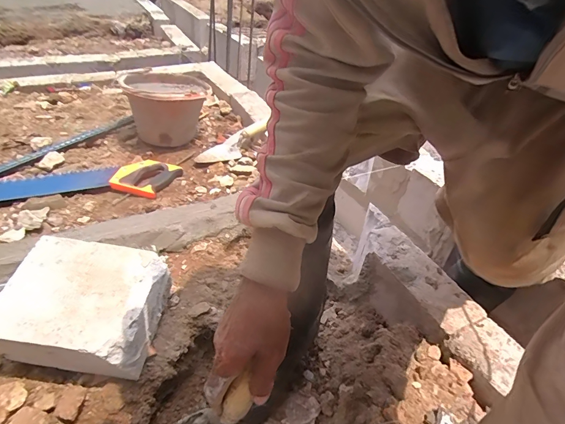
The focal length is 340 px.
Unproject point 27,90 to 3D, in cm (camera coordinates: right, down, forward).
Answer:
(-101.7, -48.0, 130.2)

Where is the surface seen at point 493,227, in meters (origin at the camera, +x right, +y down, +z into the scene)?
(0.333, 0.025, 0.568)

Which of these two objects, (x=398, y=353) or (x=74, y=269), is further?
(x=398, y=353)

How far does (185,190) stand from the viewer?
2.811 ft

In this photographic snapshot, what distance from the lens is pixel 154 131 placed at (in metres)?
0.96

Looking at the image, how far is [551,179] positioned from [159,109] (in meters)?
0.91

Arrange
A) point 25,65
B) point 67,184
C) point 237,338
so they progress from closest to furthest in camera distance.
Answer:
1. point 237,338
2. point 67,184
3. point 25,65

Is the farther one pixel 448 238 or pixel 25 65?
pixel 25 65

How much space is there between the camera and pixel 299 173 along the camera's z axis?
33.7cm

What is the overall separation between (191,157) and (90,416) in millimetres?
669

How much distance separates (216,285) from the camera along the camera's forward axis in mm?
659

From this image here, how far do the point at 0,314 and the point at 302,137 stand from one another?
452mm

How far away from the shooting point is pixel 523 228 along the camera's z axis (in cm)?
54.4

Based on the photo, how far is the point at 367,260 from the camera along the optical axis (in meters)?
0.73

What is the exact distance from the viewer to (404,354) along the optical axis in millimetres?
575

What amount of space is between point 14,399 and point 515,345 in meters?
0.76

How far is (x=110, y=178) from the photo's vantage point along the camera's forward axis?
828 mm

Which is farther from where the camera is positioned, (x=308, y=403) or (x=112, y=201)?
(x=112, y=201)

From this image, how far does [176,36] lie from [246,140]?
4.406 ft

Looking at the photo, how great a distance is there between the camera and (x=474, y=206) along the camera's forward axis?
578 millimetres

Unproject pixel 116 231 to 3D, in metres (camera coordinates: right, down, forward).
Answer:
(-0.339, 0.040, 0.678)

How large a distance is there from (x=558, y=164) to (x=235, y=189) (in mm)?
638

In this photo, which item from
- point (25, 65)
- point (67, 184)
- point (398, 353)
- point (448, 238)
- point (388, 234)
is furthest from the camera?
point (25, 65)
